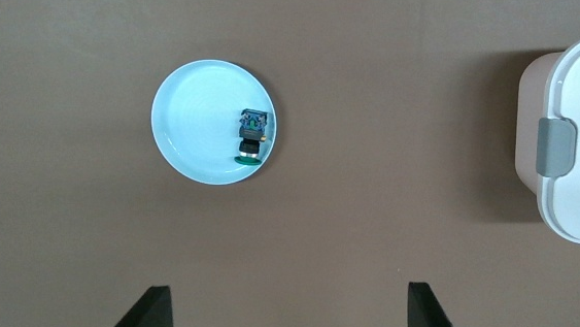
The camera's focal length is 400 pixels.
Q1. Measuring the gap starting at the gripper and ending at the blue-and-green switch, which direction would the ruler point, from the camera's view, left or right?
A1. left

Q2. If horizontal pixel positions are counted from the image's right edge, is the blue-and-green switch's value larger or smaller than the gripper's?
A2. larger

